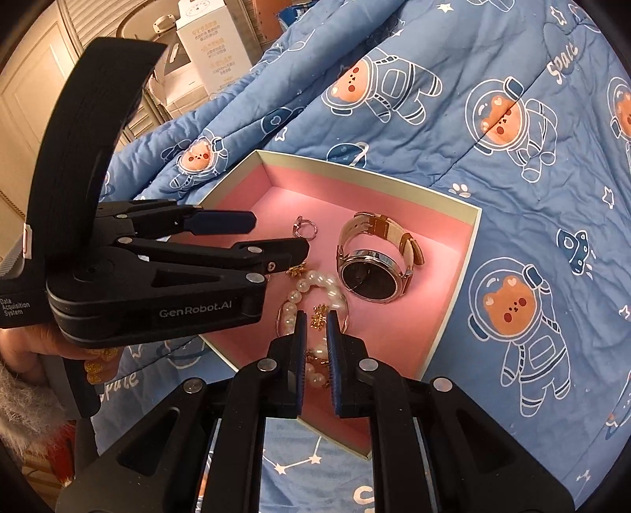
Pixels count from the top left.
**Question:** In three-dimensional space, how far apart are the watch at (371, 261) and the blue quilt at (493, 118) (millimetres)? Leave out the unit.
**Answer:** 177

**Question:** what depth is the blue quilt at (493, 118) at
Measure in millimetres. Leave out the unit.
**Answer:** 145

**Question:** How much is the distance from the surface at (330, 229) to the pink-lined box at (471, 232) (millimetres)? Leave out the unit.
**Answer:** 111

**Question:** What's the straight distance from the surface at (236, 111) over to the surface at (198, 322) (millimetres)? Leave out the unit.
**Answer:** 242

